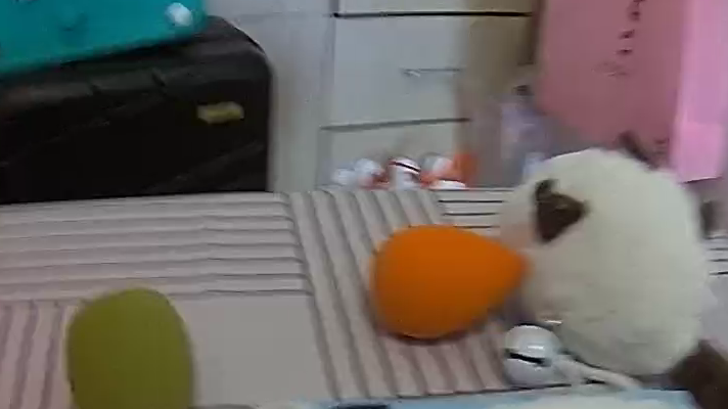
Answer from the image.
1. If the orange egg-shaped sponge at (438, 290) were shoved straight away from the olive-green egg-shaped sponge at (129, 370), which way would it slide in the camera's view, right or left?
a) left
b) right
b) right
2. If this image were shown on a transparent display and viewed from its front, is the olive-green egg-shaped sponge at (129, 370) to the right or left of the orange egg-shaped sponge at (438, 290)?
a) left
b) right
a) left
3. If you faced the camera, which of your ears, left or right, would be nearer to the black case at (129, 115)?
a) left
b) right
b) right
